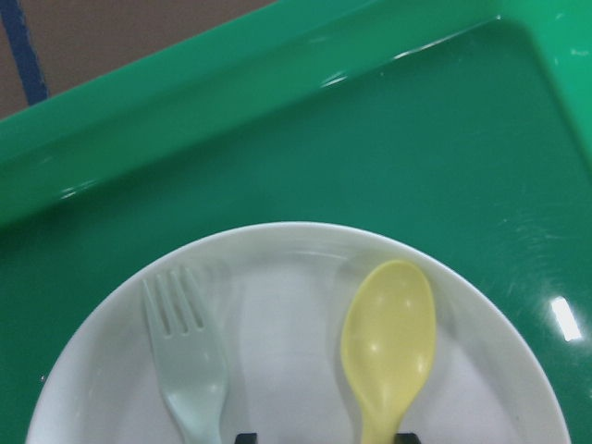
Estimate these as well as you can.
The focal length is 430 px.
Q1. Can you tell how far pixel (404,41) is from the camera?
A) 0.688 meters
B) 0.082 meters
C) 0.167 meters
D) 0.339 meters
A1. C

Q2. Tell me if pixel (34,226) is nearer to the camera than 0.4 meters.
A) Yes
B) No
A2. A

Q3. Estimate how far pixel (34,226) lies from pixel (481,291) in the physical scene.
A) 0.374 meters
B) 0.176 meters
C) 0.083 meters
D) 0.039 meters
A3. B

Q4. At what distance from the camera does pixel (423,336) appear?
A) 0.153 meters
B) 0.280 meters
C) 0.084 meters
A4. A

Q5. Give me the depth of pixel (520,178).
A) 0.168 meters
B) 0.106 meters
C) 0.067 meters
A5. A

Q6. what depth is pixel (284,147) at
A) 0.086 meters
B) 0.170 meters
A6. B

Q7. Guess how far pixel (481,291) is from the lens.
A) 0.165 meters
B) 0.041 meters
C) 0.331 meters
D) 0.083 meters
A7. A

